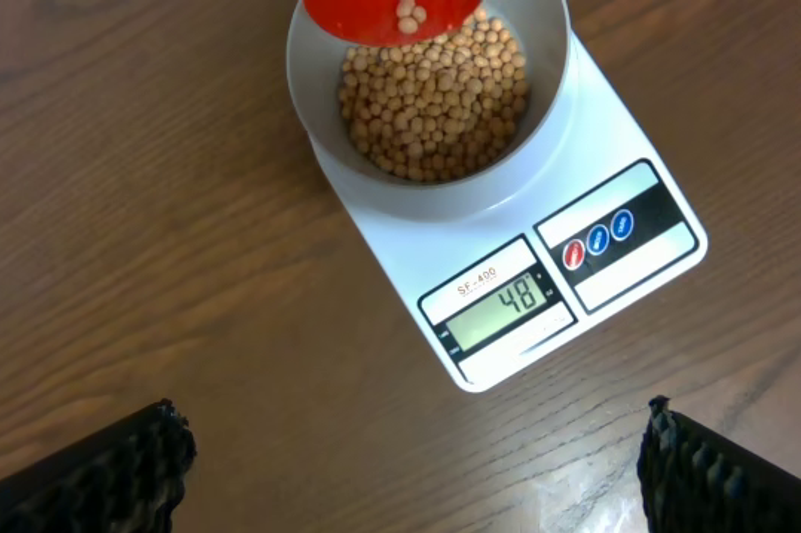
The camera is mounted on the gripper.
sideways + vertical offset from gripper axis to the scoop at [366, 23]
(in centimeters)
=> left: 1.9 cm, up: 7.5 cm
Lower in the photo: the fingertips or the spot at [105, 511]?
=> the spot at [105, 511]
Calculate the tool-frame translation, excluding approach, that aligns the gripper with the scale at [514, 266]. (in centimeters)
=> right: 5.1 cm, down: 3.9 cm
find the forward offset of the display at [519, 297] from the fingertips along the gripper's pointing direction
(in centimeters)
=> 15.2 cm
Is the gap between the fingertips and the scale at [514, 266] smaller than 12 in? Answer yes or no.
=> yes
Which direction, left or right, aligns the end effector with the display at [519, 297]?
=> right
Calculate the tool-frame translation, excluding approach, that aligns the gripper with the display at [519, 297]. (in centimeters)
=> right: 5.4 cm, down: 5.4 cm
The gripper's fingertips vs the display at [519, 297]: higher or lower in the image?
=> lower
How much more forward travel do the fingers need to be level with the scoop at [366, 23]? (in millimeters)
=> 130 mm
